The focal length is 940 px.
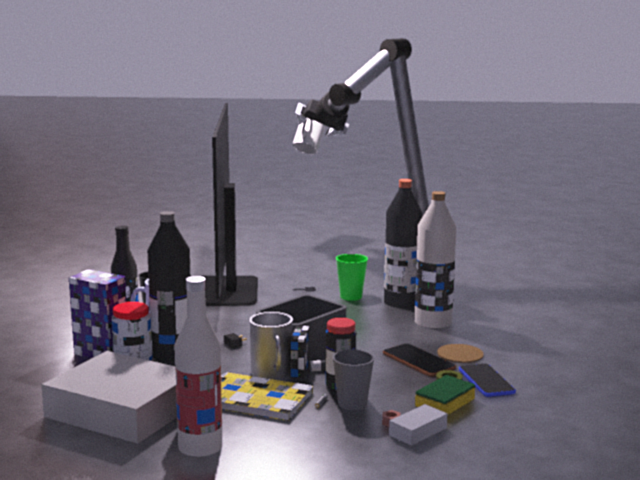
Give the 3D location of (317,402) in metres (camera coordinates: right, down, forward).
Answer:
(-0.005, 0.305, 1.757)

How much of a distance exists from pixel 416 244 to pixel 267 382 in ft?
2.01

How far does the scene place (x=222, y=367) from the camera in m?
1.94

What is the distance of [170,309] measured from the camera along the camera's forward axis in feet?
6.35

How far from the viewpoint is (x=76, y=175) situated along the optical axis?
12.573 feet

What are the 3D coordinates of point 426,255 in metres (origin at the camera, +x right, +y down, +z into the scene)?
(0.243, 0.035, 2.132)

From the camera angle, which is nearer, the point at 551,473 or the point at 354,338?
the point at 551,473

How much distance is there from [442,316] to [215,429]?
29.87 inches

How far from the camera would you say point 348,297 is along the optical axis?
92.48 inches

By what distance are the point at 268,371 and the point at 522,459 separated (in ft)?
1.80

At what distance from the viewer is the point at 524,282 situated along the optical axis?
8.213ft

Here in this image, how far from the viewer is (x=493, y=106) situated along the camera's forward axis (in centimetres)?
606.2

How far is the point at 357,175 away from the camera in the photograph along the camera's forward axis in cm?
387.1

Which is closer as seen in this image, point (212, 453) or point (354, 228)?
point (212, 453)

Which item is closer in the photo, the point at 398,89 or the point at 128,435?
the point at 128,435

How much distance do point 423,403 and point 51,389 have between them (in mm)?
681

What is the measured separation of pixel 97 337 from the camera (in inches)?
77.12
